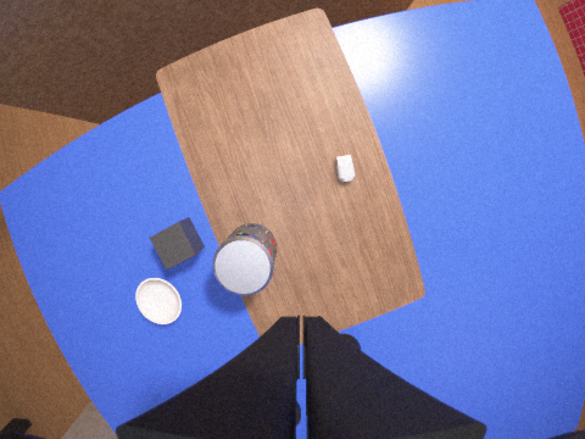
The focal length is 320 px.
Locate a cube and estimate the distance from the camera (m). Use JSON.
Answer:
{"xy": [177, 243], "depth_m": 0.430}

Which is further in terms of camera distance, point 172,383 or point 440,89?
point 172,383

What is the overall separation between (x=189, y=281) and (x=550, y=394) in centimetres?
88.6

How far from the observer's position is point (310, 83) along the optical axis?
451 millimetres

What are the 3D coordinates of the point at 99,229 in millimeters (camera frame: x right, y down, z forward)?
(-325, 18, 480)

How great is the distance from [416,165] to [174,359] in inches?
20.50

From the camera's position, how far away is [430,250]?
1.605 feet

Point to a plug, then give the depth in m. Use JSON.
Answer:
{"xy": [345, 168], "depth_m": 0.452}

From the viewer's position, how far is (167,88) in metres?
0.45

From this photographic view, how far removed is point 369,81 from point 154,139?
0.34m

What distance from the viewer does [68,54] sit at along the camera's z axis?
517 mm

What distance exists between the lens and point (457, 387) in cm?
53.1

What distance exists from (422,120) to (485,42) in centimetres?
20.9

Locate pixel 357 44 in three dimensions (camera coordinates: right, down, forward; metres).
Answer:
(0.101, -0.269, 0.442)

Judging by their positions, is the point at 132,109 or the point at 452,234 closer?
the point at 132,109

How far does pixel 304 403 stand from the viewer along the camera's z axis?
52.9 cm

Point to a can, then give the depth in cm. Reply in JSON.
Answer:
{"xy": [245, 260], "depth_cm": 37.5}

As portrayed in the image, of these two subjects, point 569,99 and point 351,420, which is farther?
point 569,99

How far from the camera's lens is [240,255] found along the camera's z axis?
14.72 inches

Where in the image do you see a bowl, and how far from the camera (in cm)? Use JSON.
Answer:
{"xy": [159, 300], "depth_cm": 49.3}

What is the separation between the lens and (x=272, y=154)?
46.6 centimetres
